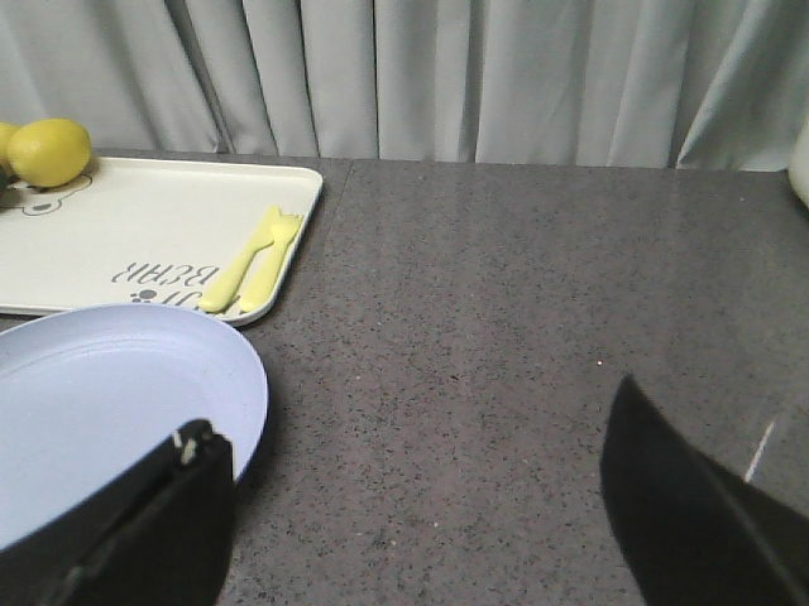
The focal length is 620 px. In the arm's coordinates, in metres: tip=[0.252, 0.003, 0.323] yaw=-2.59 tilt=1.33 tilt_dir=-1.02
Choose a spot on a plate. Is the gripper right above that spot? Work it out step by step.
Plate: at (99, 381)
Going straight down, the gripper lands: below the image
Offset right in the image: about -0.216 m
Offset up in the image: about 0.237 m
Image right, in the arm's axes = (cos(yaw), sin(yaw)) = (cos(-2.59), sin(-2.59)) = (-0.852, -0.524)
Image up, in the arm's axes = (-sin(yaw), cos(yaw)) = (0.524, -0.852)
Move = offset right * image right + offset up * image up = -0.216 * (-0.852, -0.524) + 0.237 * (0.524, -0.852) = (0.308, -0.089) m
New position = tip + move = (0.252, 0.003) + (0.308, -0.089) = (0.560, -0.086) m
Distance to move = sqrt(0.308^2 + (-0.089)^2) = 0.321 m
Lined up (within 0.02 m)? 0.321 >= 0.02, so no
